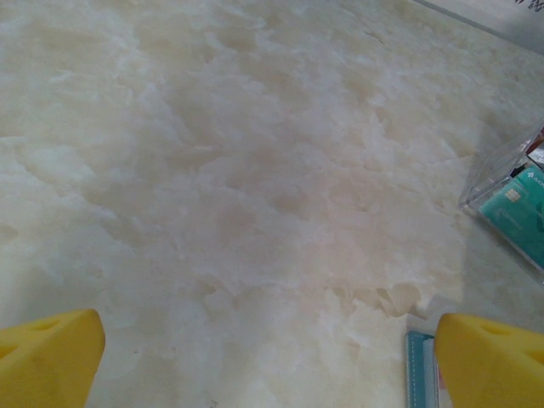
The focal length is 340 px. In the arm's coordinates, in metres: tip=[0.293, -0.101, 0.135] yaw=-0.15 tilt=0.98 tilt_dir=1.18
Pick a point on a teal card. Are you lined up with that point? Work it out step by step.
Teal card: at (514, 210)
Spot straight below the gripper: (198, 356)
Gap right in the picture ~ 0.266 m
Gap up in the picture ~ 0.125 m
Picture right, in the arm's axes = (cos(yaw), sin(yaw)) = (cos(-0.15), sin(-0.15)) = (0.989, -0.149)
Picture up, in the arm's axes = (-sin(yaw), cos(yaw)) = (0.149, 0.989)
Move = gap right * picture right + gap up * picture up = 0.266 * (0.989, -0.149) + 0.125 * (0.149, 0.989) = (0.282, 0.084) m
Target = tip + move = (0.293, -0.101) + (0.282, 0.084) = (0.575, -0.017) m
Length of the move = sqrt(0.282**2 + 0.084**2) = 0.294 m
Lined up (within 0.02 m)? 0.294 >= 0.02, so no
